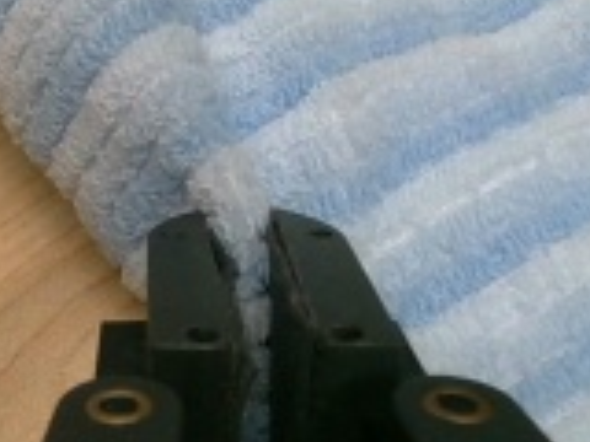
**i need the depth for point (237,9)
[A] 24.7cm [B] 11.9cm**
[B]

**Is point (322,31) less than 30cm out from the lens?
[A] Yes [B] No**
[A]

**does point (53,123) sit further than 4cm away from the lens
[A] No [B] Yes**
[B]

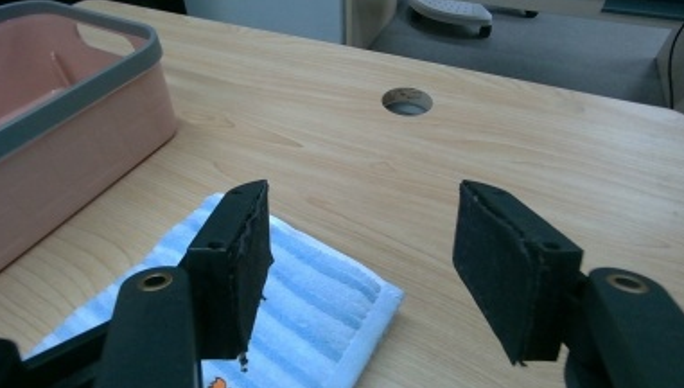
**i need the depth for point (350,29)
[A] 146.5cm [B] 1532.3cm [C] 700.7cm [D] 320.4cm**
[A]

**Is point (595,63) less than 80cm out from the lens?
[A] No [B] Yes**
[A]

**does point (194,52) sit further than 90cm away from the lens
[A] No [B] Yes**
[A]

